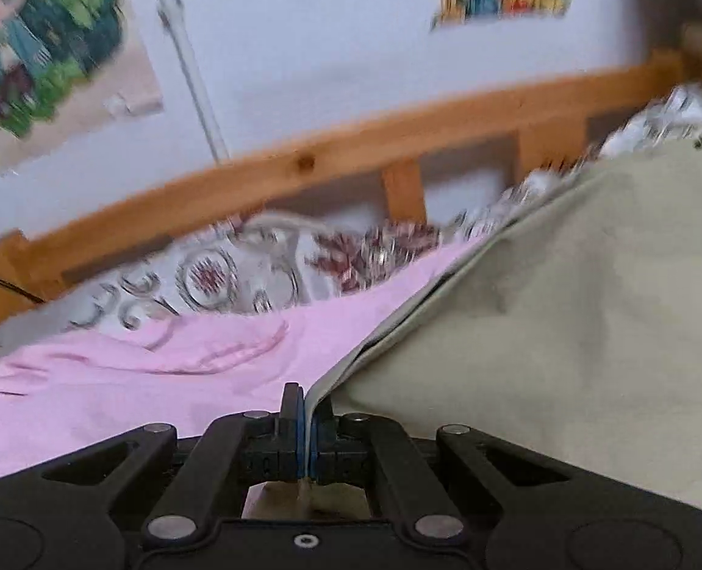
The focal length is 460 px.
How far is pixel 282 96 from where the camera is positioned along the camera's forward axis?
0.543 m

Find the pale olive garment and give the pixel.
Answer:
(606, 328)

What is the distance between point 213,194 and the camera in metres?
0.517

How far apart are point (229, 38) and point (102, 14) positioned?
16.9 cm

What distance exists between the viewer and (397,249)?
54.0 centimetres

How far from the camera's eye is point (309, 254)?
0.520 meters

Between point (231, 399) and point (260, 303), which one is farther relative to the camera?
point (260, 303)

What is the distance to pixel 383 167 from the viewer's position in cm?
54.7

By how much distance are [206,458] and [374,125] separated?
1.602ft

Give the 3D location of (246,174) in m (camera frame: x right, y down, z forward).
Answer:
(-0.120, -0.129, 0.514)

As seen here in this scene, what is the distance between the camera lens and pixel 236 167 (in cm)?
50.9

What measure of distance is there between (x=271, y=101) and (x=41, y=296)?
15.52 inches

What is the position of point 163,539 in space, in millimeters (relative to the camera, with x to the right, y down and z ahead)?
(-25, 36, 53)

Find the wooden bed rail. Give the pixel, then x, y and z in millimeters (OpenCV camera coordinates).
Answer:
(301,166), at (-56, -138, 521)

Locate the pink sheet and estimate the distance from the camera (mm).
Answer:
(107, 391), 313 mm

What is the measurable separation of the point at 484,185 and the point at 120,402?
0.514 m

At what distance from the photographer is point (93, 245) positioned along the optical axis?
1.676ft

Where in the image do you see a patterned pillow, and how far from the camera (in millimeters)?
[241,274], 480 millimeters

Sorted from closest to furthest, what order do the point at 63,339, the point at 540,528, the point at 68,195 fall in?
the point at 540,528, the point at 63,339, the point at 68,195

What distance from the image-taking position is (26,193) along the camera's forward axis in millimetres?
522

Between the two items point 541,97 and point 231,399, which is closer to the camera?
point 231,399
